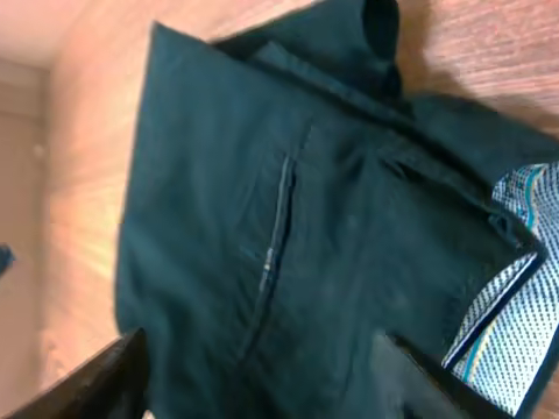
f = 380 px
So is the black fabric near column 318, row 234 left of the fingers, or right of them?
The side of the gripper that the black fabric near column 318, row 234 is on is the right.
How far does the hand need to go straight ahead to be even with the black fabric near column 318, row 234? (Unit: cm)
The approach-axis offset between the TCP and the black fabric near column 318, row 234 is 10.6 cm.
